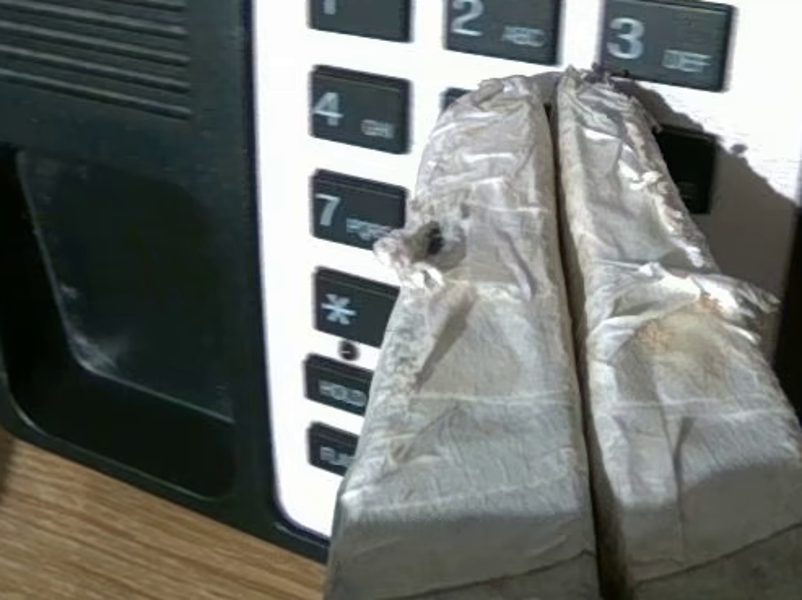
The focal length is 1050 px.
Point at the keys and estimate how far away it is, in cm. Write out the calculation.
Location: (518, 23)
Endpoints: (446, 10), (559, 25)
Apparent size = sqrt((559 - 446)^2 + (25 - 10)^2) = 114 px
Actual size: about 1.5 cm
Distance = focal length * actual size / apparent size = 1050 * 1.5 / 114 = 13.8 cm
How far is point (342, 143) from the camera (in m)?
0.143
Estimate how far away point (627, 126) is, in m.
0.117
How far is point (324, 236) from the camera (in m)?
0.149
